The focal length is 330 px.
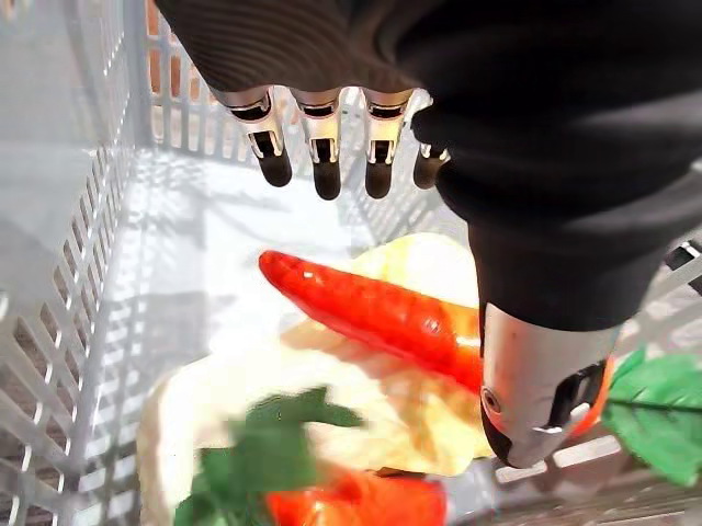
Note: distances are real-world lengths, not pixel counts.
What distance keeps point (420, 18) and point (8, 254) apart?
0.484 feet

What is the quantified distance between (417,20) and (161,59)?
311 millimetres

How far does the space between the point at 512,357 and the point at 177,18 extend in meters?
0.11

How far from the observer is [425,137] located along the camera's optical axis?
0.07m

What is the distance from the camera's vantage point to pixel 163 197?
0.997ft

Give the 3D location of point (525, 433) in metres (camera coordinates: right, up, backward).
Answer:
(0.050, -0.049, -0.101)

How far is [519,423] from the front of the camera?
98mm

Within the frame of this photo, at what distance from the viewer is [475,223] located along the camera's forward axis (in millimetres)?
63

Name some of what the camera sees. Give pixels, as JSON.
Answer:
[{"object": "carrot", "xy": [373, 313]}]

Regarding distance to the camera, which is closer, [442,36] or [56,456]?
[442,36]

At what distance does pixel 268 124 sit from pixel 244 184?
0.760 ft

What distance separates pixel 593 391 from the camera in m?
0.09

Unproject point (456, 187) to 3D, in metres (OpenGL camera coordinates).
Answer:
(0.018, 0.016, -0.063)

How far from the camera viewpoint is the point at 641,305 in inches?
2.52

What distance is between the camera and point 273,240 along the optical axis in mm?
324

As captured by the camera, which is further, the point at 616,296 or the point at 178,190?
the point at 178,190

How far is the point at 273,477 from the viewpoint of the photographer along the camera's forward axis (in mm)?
120
